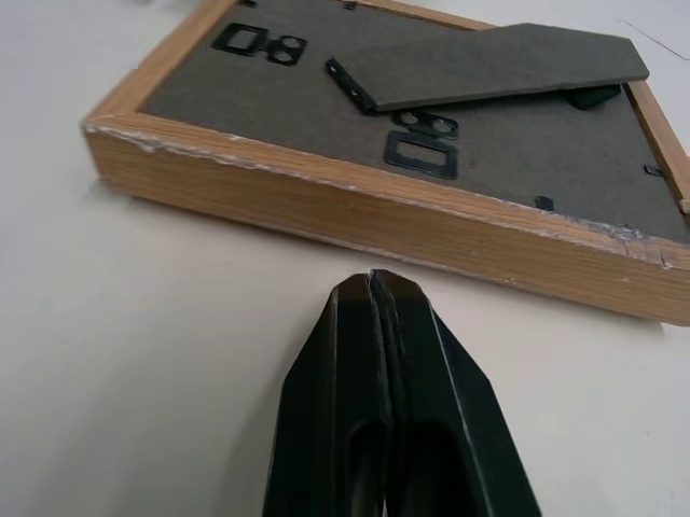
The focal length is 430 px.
[request] What's the camera's distance to the hinged easel stand at x=491, y=67 in cm? It may not be in the frame, in which case answer NOT_FOUND.
[reply] about 14.2 cm
[request] the depth at the spot at x=595, y=79 in cm?
[reply] about 14.7 cm
[request] Which is the closer of the two, the spot at x=232, y=497 or the spot at x=522, y=168?
[reply] the spot at x=232, y=497
